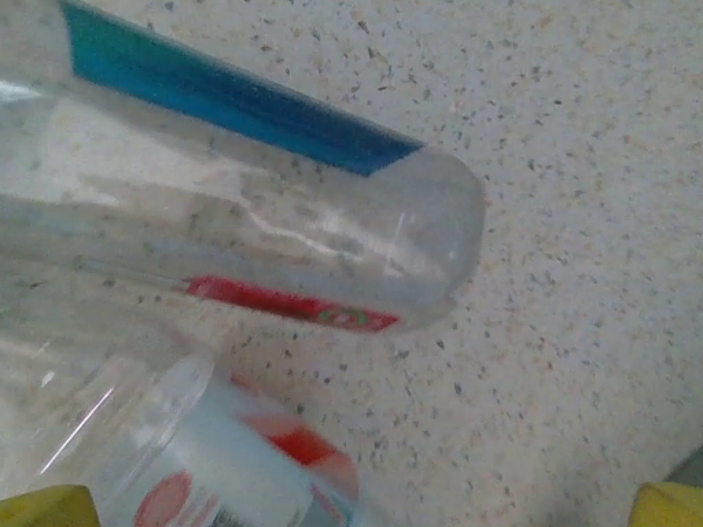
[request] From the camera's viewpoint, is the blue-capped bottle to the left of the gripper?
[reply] yep
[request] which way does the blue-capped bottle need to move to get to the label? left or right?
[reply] right
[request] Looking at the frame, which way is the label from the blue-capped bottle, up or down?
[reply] down
